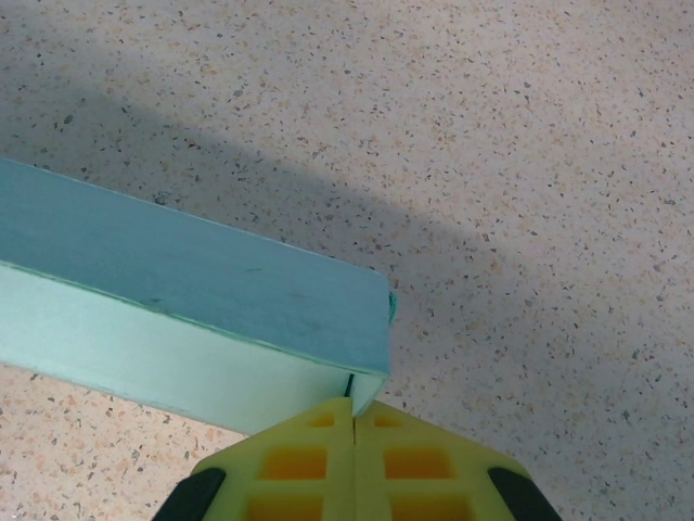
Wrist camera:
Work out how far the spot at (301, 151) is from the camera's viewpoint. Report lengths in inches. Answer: 8.9
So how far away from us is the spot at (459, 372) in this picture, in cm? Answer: 20.5
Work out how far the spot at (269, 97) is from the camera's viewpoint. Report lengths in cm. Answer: 23.1
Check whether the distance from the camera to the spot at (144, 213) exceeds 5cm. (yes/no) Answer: yes
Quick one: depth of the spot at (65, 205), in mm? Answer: 90
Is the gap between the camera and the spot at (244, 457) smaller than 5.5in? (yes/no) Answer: yes
